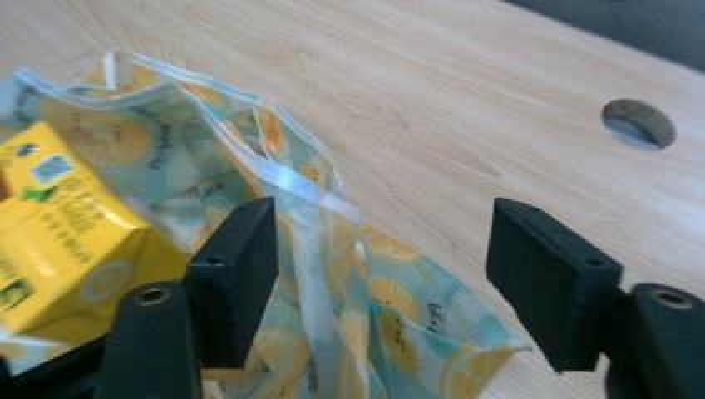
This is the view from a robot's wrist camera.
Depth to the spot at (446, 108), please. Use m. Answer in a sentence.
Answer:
That's 0.270 m.
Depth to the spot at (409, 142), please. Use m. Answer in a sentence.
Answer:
That's 0.254 m.
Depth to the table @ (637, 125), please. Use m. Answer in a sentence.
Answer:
That's 0.262 m.
